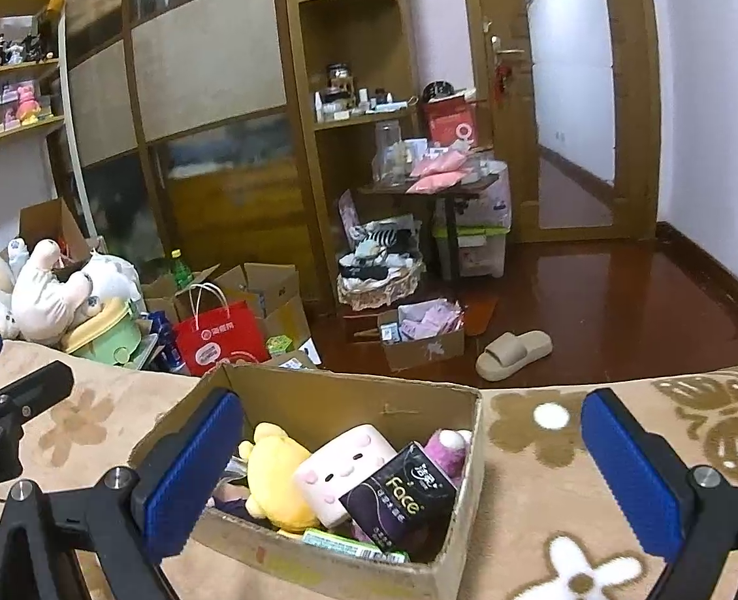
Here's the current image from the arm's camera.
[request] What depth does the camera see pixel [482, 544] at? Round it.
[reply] 27 cm
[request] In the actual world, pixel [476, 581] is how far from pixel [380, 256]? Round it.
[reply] 115 cm
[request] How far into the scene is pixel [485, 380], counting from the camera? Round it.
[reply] 107 cm
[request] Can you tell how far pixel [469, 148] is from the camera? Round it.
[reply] 151 cm
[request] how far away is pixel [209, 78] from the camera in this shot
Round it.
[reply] 118 cm
